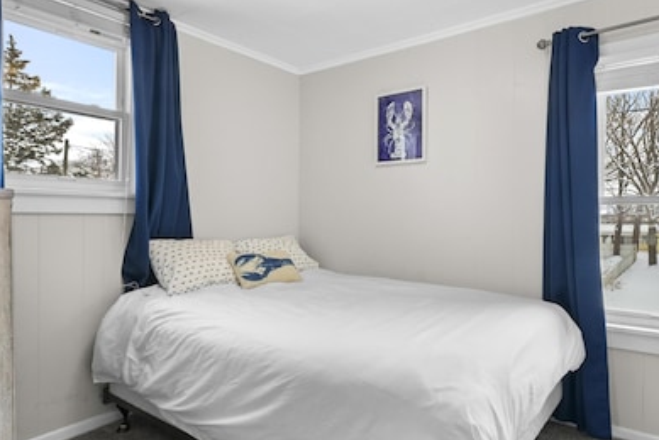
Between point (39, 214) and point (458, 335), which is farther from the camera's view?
point (39, 214)

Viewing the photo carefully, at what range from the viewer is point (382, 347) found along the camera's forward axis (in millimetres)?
1689

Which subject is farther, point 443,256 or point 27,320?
point 443,256

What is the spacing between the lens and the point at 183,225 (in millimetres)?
2992

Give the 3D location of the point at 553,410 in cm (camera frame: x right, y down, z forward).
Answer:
(114, 97, 235)

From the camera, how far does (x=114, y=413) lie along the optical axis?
2.79 m

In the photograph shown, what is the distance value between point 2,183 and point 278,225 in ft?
6.07

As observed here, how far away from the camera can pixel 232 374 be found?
1871 millimetres

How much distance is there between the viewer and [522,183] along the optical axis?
271cm

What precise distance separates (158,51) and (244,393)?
2.09m

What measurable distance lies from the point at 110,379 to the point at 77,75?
5.44 feet

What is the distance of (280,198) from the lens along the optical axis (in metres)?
3.77

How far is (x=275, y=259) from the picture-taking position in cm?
307

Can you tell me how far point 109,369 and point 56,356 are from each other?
31 cm

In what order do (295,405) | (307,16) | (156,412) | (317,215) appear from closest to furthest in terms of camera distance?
(295,405), (156,412), (307,16), (317,215)

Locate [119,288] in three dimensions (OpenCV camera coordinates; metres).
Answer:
(-1.18, 0.39, 2.80)

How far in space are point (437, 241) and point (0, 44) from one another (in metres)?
2.54

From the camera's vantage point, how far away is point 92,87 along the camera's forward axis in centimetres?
280

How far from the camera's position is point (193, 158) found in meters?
3.18

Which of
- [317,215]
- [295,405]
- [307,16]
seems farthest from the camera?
[317,215]

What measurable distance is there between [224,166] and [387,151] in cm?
114

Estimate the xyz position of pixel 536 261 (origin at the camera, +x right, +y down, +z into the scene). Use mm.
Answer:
(1199, 240, 2662)

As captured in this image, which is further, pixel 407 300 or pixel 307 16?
pixel 307 16
